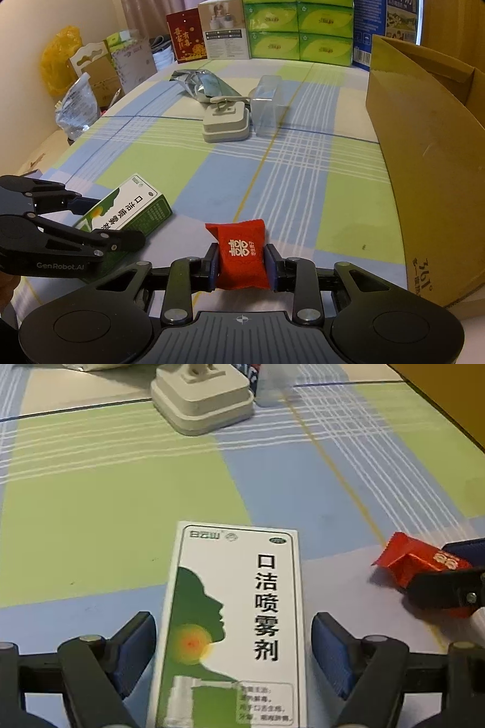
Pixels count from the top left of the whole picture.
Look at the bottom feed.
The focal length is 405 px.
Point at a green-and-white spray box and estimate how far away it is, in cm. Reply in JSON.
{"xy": [235, 627], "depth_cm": 13.3}
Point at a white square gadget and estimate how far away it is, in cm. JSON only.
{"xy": [202, 394], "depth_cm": 26.9}
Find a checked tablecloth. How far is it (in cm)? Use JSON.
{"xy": [80, 502], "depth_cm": 23.1}
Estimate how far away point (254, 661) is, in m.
0.125
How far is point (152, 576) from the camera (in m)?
0.202
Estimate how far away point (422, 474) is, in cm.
27.4
